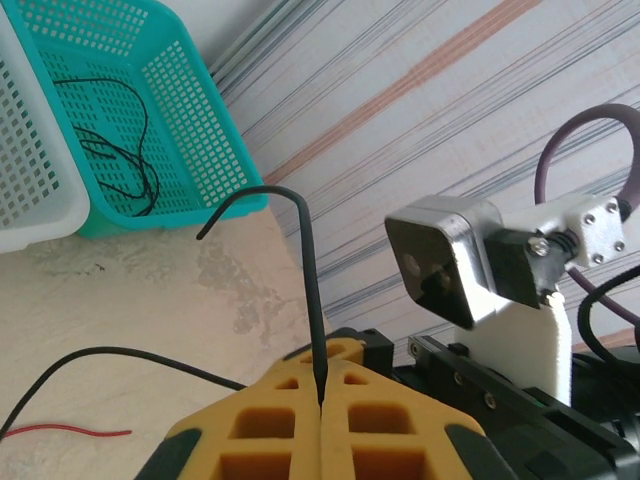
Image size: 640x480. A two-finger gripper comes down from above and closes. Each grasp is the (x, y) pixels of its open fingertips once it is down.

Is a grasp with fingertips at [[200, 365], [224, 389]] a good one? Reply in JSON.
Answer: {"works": true}

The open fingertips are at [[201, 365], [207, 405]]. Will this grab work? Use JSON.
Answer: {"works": true}

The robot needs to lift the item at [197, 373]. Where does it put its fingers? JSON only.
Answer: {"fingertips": [[169, 340], [210, 391]]}

